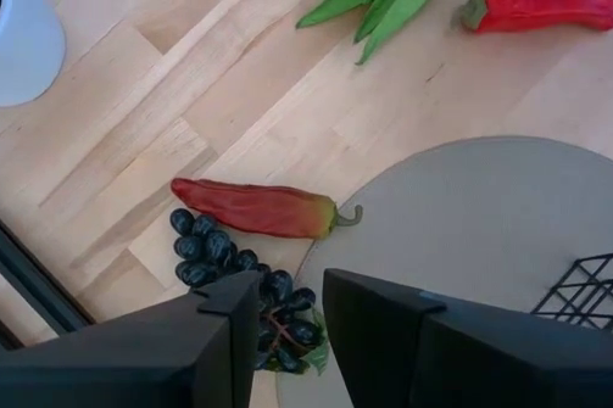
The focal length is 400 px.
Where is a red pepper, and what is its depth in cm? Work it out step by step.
Location: (276, 211)
Edge pixels: (184, 202), (360, 218)
Apparent span = sqrt((360 - 184)**2 + (218 - 202)**2) = 177 px
True span ~ 14.1 cm
Depth = focal length * true span / apparent span = 400 * 14.1 / 177 = 31.9 cm
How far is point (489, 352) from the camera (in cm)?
4.8
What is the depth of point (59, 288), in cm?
30.3
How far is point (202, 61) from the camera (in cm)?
32.6
